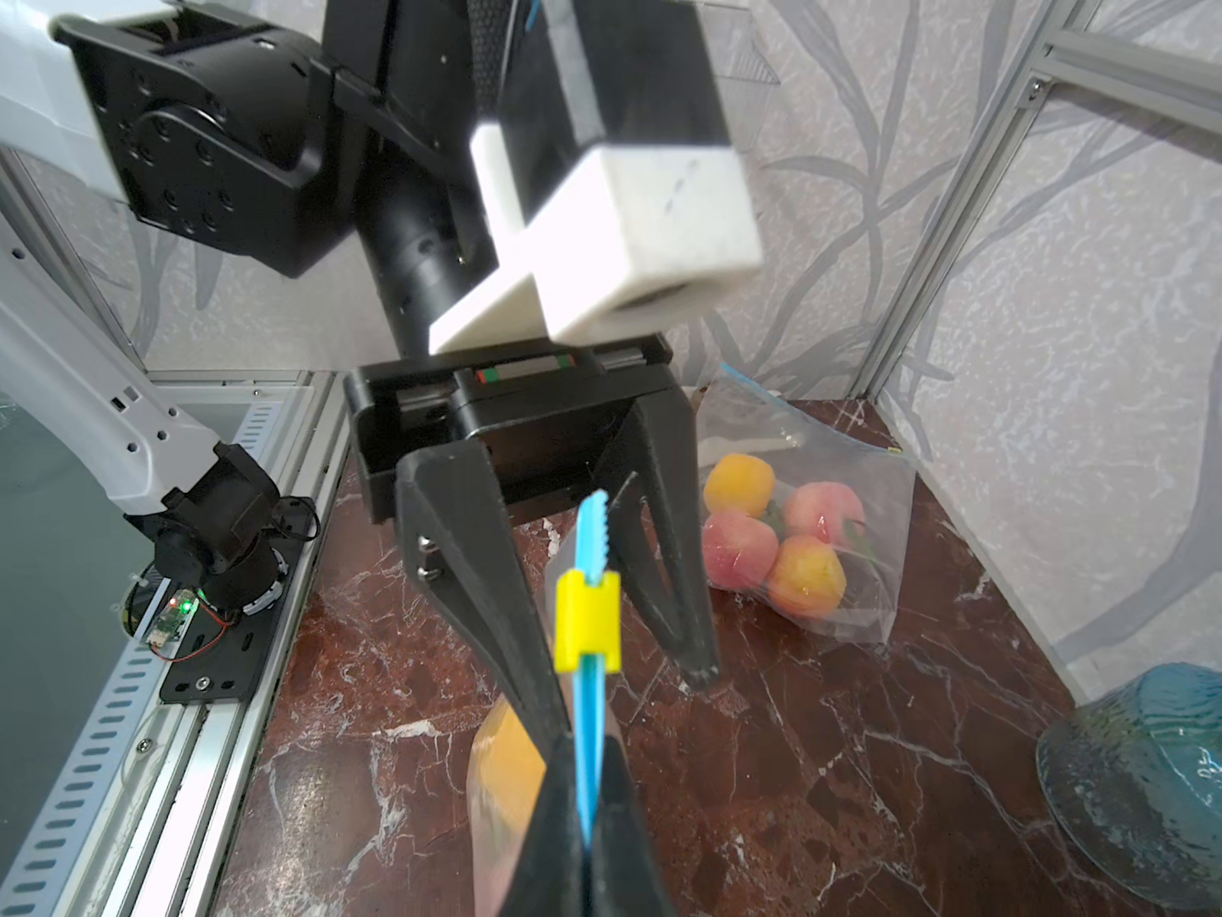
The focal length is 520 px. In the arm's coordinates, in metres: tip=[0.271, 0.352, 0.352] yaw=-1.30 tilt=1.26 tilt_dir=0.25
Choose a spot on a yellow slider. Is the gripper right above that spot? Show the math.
Yellow slider: at (585, 612)
Going straight down, the gripper lands at: (584, 755)
Error right in the picture ≈ -0.002 m
Error up in the picture ≈ 0.013 m
Picture right, in the arm's axes = (cos(yaw), sin(yaw)) = (cos(-1.30), sin(-1.30)) = (0.267, -0.964)
Picture up, in the arm's axes = (-sin(yaw), cos(yaw)) = (0.964, 0.267)
Move = error right × picture right + error up × picture up = -0.002 × (0.267, -0.964) + 0.013 × (0.964, 0.267) = (0.012, 0.005) m
Goal = tip + move = (0.271, 0.352) + (0.012, 0.005) = (0.283, 0.357) m
Length of the move = √(0.012² + 0.005²) = 0.013 m
Lined up (within 0.02 m)? 0.013 < 0.02, so yes
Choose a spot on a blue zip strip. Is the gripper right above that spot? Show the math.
Blue zip strip: at (590, 549)
Going straight down, the gripper lands at: (584, 755)
Error right in the picture ≈ -0.002 m
Error up in the picture ≈ 0.024 m
Picture right, in the arm's axes = (cos(yaw), sin(yaw)) = (cos(-1.30), sin(-1.30)) = (0.267, -0.964)
Picture up, in the arm's axes = (-sin(yaw), cos(yaw)) = (0.964, 0.267)
Move = error right × picture right + error up × picture up = -0.002 × (0.267, -0.964) + 0.024 × (0.964, 0.267) = (0.023, 0.008) m
Goal = tip + move = (0.271, 0.352) + (0.023, 0.008) = (0.294, 0.360) m
Length of the move = √(0.023² + 0.008²) = 0.024 m
Lined up (within 0.02 m)? 0.024 ≥ 0.02, so no
